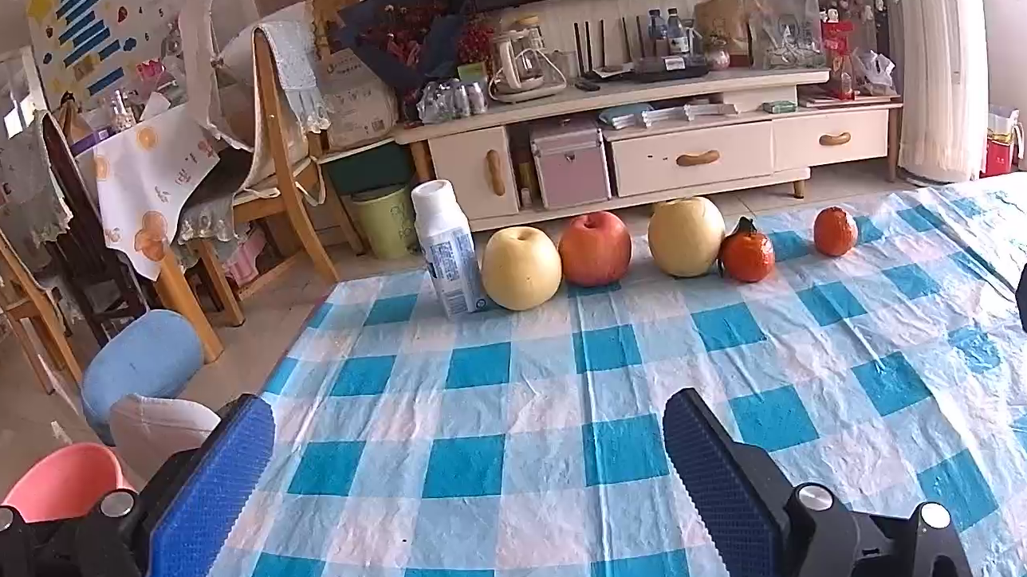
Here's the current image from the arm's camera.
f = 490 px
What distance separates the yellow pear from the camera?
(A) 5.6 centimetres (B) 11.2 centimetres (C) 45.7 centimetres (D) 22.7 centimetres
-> C
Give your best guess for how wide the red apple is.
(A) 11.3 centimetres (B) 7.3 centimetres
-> B
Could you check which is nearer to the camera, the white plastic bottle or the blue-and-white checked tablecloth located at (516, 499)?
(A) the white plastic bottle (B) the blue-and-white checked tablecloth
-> B
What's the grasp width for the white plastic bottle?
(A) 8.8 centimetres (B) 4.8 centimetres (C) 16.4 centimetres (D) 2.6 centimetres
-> B
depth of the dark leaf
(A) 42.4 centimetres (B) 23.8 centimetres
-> A
